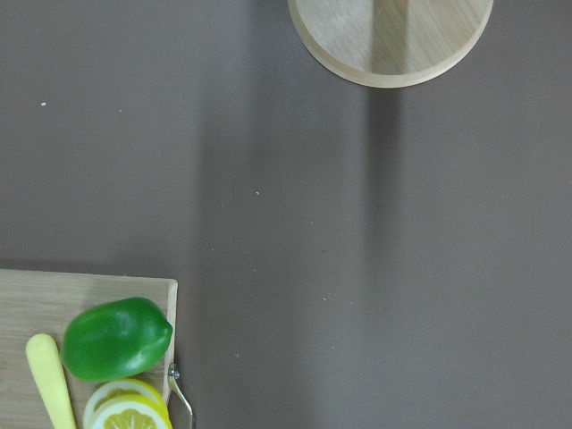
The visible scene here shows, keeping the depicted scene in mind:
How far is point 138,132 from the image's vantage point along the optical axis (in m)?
0.32

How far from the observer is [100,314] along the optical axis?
25.6 centimetres

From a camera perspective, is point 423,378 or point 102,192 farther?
point 102,192

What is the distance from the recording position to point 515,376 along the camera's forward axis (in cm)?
29.2

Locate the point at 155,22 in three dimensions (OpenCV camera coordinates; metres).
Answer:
(-0.102, -0.148, 0.320)

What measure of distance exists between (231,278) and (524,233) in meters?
0.21

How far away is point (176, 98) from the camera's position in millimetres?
316

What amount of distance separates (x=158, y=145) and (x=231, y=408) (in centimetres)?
20.4

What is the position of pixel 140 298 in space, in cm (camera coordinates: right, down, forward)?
(-9.6, 5.6, 27.1)

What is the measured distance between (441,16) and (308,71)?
0.10 meters

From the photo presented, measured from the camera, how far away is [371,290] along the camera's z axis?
0.30 metres

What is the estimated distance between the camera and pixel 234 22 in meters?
0.32

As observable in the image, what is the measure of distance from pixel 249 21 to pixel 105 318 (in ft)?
0.77

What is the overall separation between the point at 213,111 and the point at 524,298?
26.5 cm

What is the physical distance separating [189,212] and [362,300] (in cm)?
14.4

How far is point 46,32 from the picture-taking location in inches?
12.80

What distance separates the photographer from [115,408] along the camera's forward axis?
0.27 meters

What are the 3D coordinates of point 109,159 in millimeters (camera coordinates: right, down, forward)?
(-136, -41, 317)

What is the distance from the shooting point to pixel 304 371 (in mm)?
301
